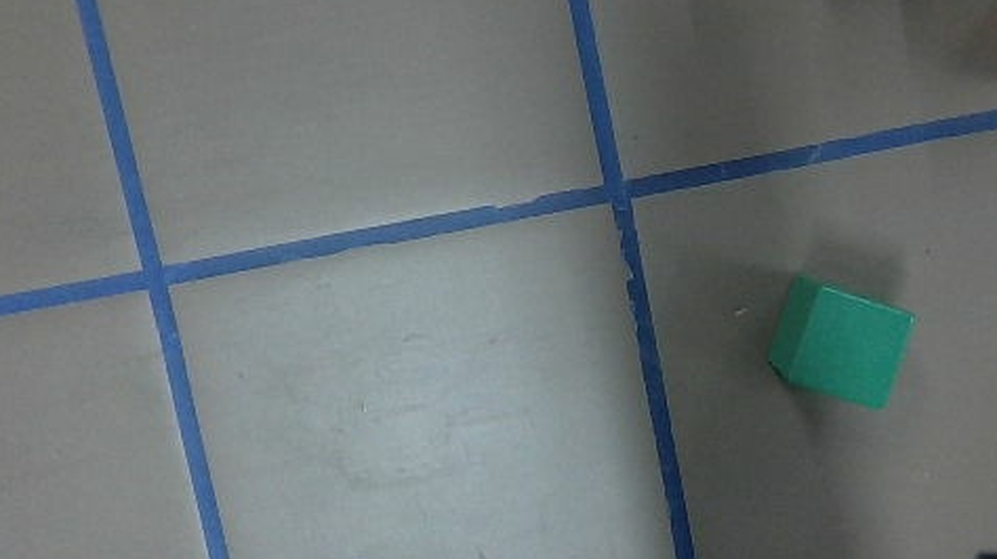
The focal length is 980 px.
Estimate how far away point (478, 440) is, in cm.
51.3
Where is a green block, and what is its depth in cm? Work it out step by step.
Pixel: (842, 341)
Edges: (781, 325), (898, 364)
Size in pixels = sqrt((898 - 781)^2 + (364 - 325)^2) = 123 px
True size: about 5.9 cm
Depth = focal length * true size / size in pixels = 980 * 5.9 / 123 = 47.0 cm
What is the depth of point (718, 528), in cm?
52.2
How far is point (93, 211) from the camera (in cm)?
49.4
